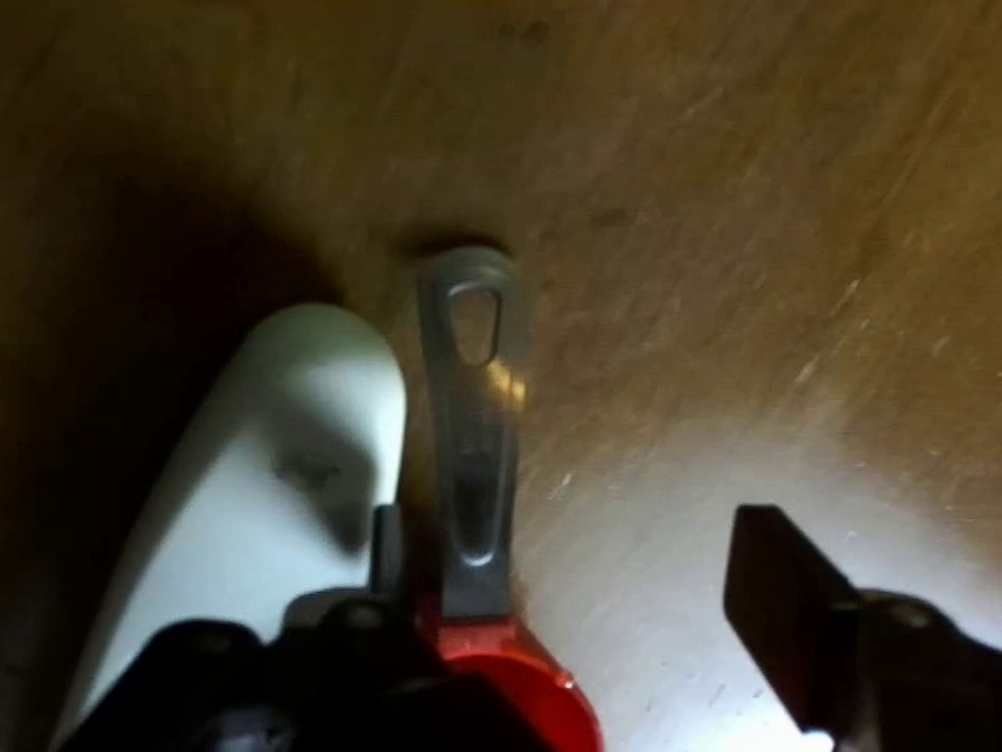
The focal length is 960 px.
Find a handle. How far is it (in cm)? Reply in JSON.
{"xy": [478, 390], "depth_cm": 16.9}
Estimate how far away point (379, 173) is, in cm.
16.0
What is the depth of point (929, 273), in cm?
18.4
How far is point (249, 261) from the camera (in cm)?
16.4
